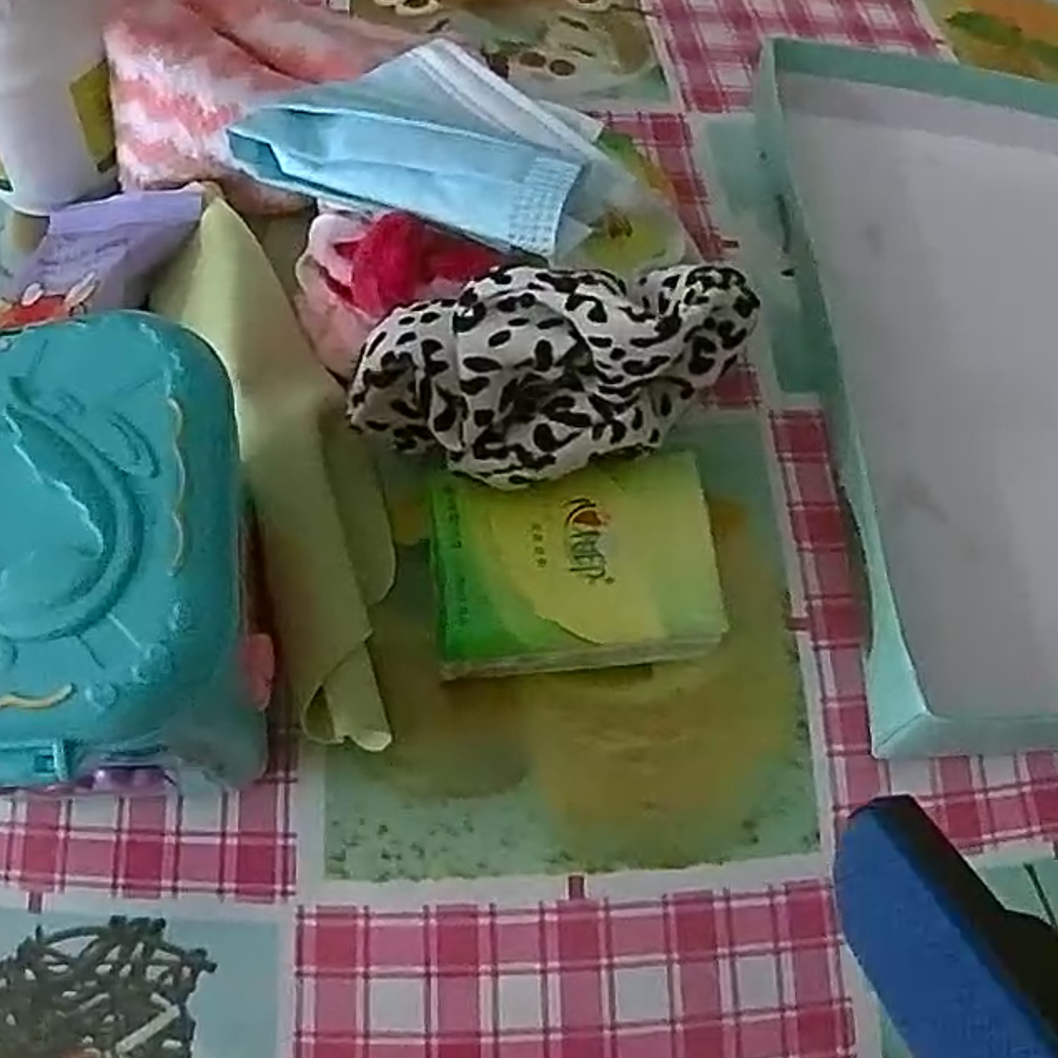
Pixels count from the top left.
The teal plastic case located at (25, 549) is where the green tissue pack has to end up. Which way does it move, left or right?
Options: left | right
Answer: left
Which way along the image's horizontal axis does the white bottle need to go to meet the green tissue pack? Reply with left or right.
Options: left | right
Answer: right
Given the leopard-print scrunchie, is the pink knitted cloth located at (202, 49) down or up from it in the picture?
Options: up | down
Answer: up
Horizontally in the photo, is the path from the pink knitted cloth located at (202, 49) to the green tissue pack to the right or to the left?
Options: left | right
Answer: right
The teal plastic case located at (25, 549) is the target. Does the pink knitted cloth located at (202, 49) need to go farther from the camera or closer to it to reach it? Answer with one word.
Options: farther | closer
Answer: closer
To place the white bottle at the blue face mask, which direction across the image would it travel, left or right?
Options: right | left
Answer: right
